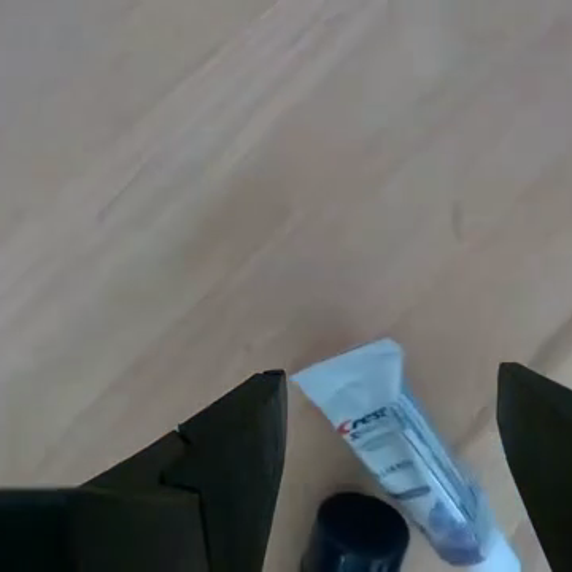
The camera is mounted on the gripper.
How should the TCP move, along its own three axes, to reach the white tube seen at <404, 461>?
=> 0.8 cm right, 4.3 cm down and 2.8 cm forward
